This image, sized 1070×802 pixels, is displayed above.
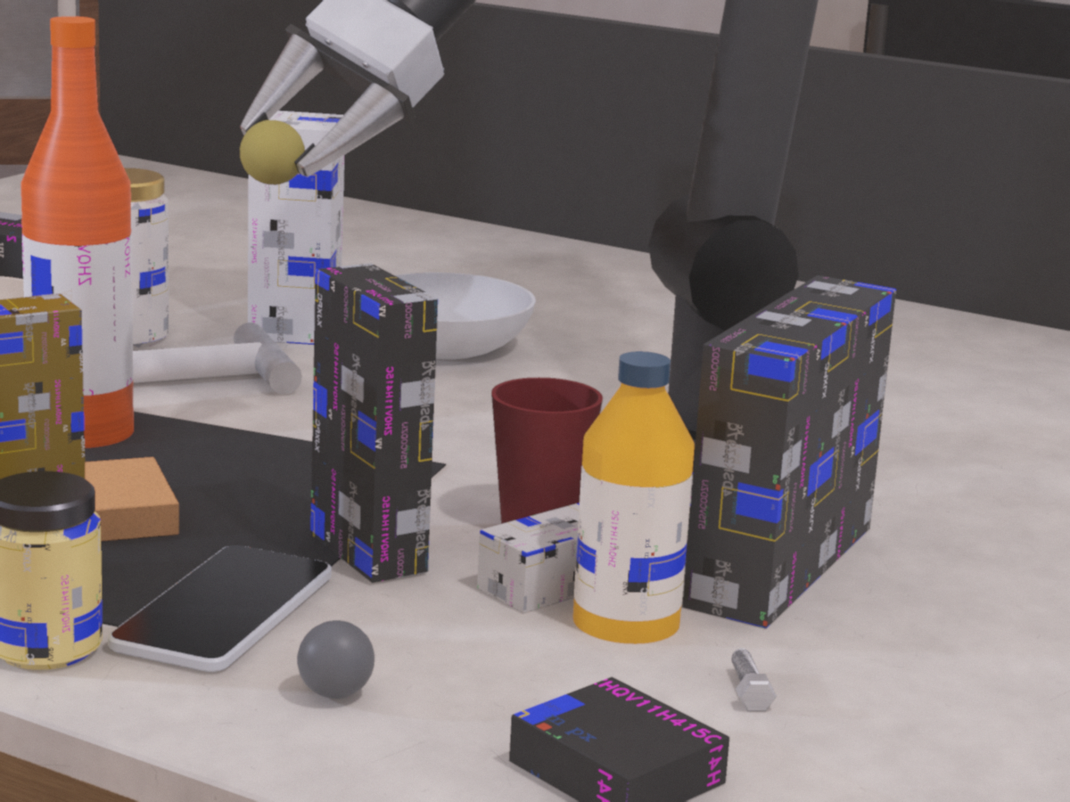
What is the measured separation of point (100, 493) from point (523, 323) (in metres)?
0.486

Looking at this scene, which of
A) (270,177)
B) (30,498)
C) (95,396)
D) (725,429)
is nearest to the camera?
(30,498)

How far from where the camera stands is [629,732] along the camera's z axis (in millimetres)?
1064

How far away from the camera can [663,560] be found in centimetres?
121.9

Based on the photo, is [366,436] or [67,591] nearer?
[67,591]

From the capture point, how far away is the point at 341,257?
70.64 inches

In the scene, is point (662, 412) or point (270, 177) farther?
point (270, 177)

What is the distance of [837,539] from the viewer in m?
1.359

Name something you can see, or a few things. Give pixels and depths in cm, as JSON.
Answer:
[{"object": "box", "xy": [373, 420], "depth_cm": 126.0}, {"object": "bottle", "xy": [634, 510], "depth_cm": 120.4}]

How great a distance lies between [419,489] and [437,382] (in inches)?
15.64

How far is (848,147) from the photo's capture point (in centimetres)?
197.5

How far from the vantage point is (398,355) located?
1.251m

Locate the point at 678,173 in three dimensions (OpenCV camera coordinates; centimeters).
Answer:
(14.3, -22.7, 207.0)

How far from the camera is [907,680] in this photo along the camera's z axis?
120.3 centimetres

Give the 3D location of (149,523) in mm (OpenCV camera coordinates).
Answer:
(-249, 79, 1339)

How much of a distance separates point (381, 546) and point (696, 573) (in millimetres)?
196

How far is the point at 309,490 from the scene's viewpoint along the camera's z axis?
143.6 cm

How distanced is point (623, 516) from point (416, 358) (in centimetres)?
16.3
